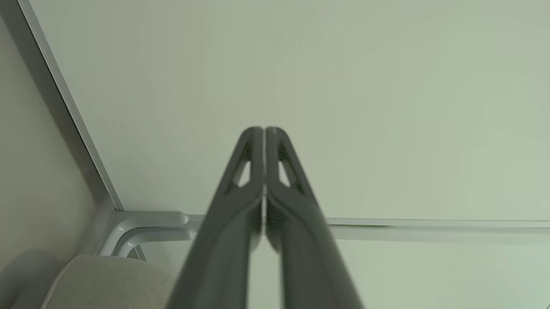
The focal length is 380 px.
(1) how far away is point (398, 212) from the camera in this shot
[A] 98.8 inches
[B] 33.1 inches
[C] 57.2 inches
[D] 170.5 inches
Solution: B
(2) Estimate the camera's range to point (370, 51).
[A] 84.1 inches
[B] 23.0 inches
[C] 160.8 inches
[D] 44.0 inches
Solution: B
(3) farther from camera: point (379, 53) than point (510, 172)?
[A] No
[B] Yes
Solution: A
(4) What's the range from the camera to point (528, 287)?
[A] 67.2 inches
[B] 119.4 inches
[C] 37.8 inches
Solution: C
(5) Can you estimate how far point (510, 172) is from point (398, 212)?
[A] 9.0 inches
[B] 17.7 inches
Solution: A
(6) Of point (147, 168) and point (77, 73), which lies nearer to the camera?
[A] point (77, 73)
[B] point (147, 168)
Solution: A
